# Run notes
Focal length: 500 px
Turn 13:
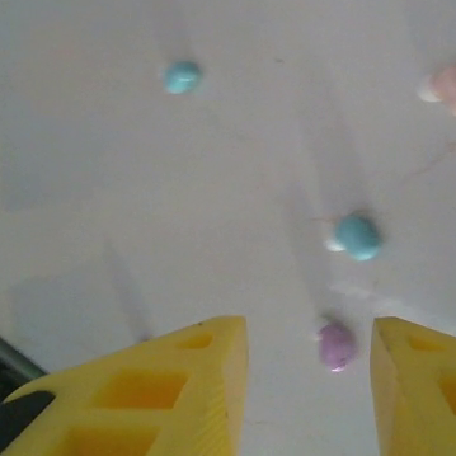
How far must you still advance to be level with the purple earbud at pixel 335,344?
roughly 112 mm
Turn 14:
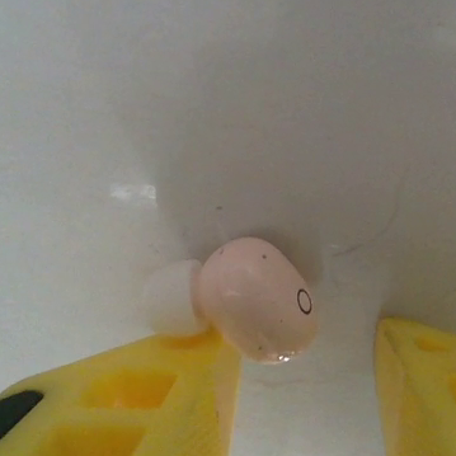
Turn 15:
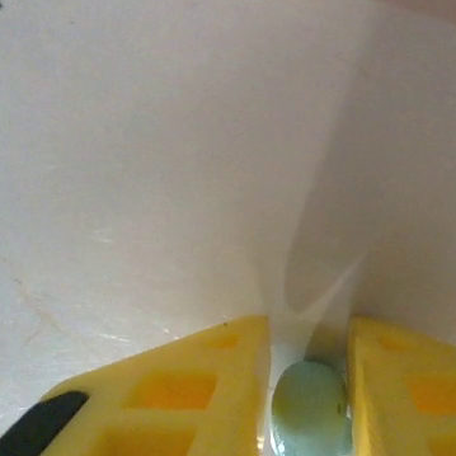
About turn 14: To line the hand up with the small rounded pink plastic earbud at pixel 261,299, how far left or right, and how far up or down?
8 mm left and 19 mm up
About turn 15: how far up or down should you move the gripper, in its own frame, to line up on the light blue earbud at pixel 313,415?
9 mm down
